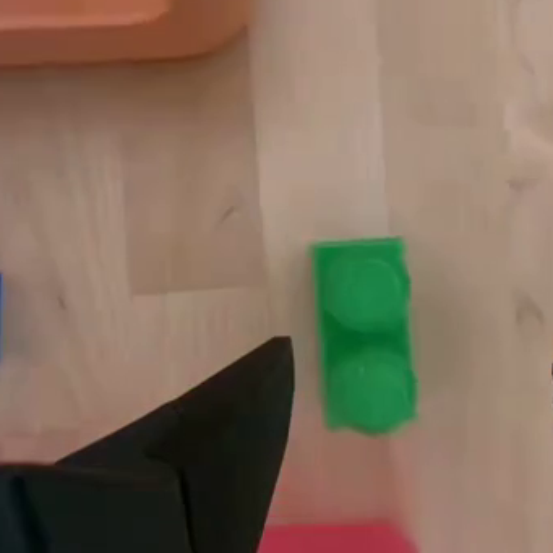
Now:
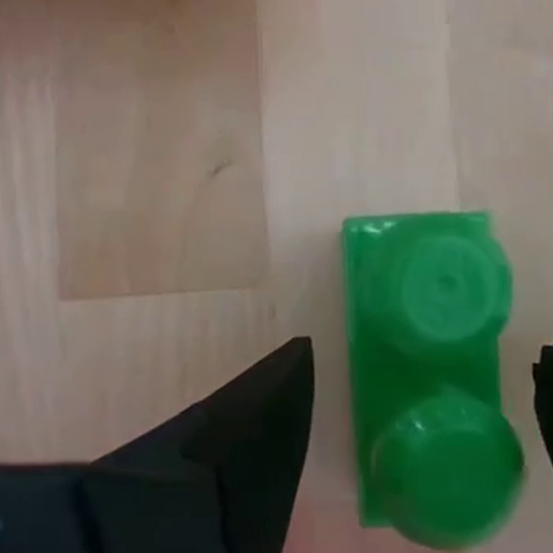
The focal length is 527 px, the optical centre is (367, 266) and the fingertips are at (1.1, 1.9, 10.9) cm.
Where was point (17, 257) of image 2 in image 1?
[102, 269]
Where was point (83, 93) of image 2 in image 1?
[140, 161]
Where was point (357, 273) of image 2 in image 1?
[321, 279]
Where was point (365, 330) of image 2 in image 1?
[326, 313]
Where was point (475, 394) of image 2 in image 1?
[391, 350]
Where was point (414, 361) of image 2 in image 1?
[354, 331]
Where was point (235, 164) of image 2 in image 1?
[241, 206]
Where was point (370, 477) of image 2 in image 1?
[331, 397]
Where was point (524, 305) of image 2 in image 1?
[433, 294]
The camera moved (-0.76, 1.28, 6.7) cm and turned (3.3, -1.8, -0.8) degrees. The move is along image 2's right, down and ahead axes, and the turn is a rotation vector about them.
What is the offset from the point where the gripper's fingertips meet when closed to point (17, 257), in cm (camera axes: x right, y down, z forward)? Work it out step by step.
In image 1: (102, 269)
Lens distortion: small
With the camera's turn undone = (102, 269) rotated by (-3.3, 1.8, 0.8) degrees = (122, 296)
Parallax in x = 122 - 17 = 105 px
Pixels from centre = 122 - 367 = -245 px
Depth = (focal length × move right - pixels from centre × move ahead) / parallax = (527 × (-0.76) - (-245) × 6.7) / 105 = (-400.52 - (-1641.5)) / 105 = 1240.98 / 105 = 11.8 cm
Right of the camera = (x - centre x) × depth / focal length = (17 - 367) × 11.8 / 527 = -7.8 cm
Down from the camera = (y - centre y) × depth / focal length = (257 - 266) × 11.8 / 527 = -0.2 cm
Offset = (right, down, depth) - fingertips = (-7.8, -0.2, 11.8) - (1.1, 1.9, 10.9) = (-8.9, -2.1, 0.9) cm
If I closed now, would that point be between the fingertips? no
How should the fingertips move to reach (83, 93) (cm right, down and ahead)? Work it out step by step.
In image 1: (140, 161)
Lens distortion: small
With the camera's turn undone = (140, 161) rotated by (-3.3, 1.8, 0.8) degrees = (163, 190)
Parallax in y = 190 - 93 = 97 px
Pixels from centre = 190 - 266 = -76 px
Depth = (focal length × move down - pixels from centre × move ahead) / parallax = (527 × 1.28 - (-76) × 6.7) / 97 = (674.56 - (-509.2)) / 97 = 1183.76 / 97 = 12.2 cm
Right of the camera = (x - centre x) × depth / focal length = (83 - 367) × 12.2 / 527 = -6.6 cm
Down from the camera = (y - centre y) × depth / focal length = (93 - 266) × 12.2 / 527 = -4.0 cm
Offset = (right, down, depth) - fingertips = (-6.6, -4.0, 12.2) - (1.1, 1.9, 10.9) = (-7.7, -5.9, 1.3) cm
If I closed now, would that point be between the fingertips? no
